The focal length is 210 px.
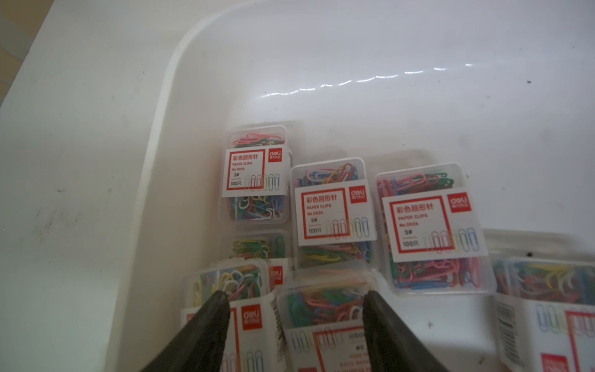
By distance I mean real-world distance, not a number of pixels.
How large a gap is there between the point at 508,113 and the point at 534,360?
0.14 meters

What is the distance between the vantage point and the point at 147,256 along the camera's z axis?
0.354 ft

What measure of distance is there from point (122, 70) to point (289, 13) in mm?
238

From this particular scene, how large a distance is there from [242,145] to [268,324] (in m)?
0.11

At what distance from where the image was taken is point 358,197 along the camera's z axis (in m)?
0.13

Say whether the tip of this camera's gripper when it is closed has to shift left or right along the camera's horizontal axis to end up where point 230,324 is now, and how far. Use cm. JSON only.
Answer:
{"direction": "left", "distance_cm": 3.3}

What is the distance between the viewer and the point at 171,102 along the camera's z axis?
0.13m

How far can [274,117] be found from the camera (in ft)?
0.60

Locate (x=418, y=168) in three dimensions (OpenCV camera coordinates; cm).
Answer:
(7.5, -1.0, 12.8)

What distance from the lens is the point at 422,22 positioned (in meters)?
0.14

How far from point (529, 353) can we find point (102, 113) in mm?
393

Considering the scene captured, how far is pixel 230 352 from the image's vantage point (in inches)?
3.90

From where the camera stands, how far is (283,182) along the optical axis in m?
0.14

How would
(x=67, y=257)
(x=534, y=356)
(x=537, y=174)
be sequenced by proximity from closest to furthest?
(x=534, y=356), (x=537, y=174), (x=67, y=257)

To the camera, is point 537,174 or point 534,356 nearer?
point 534,356

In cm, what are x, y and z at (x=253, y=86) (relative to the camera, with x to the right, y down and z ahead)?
(-3.7, -7.9, 17.8)

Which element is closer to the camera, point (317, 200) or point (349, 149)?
point (317, 200)

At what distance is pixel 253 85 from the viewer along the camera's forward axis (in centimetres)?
17.8

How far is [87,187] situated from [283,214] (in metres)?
0.22

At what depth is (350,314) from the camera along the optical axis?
105 mm

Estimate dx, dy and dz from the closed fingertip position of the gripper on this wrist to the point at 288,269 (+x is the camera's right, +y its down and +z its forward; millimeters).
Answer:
(-6, -1, 35)

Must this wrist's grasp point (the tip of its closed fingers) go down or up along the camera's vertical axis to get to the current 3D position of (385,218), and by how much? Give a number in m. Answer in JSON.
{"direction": "up", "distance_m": 0.032}

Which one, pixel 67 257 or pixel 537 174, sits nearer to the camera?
pixel 537 174

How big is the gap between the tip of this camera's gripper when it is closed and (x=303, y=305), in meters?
0.02

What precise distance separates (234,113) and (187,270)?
122 mm

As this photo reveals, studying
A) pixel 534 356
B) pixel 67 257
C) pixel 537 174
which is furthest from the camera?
pixel 67 257

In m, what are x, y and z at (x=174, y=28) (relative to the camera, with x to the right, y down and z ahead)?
(-0.150, -0.180, 0.253)
